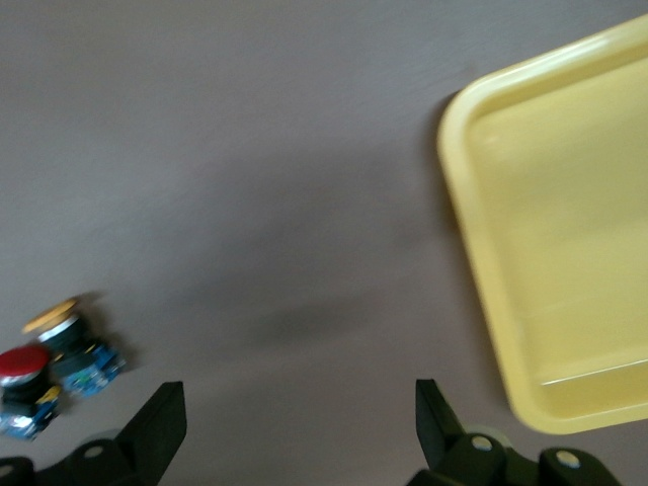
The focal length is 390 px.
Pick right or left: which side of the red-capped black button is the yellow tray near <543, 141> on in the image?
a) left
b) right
b) right
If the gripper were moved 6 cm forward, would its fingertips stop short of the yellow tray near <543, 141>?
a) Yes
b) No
a) Yes
